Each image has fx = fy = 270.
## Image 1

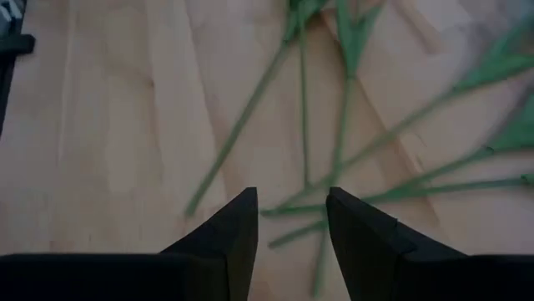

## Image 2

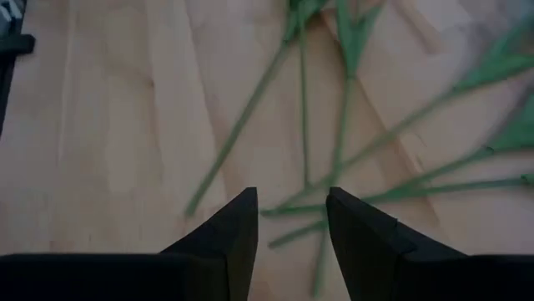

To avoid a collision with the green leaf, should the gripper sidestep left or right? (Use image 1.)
Left.
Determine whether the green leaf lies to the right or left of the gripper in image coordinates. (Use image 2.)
Right.
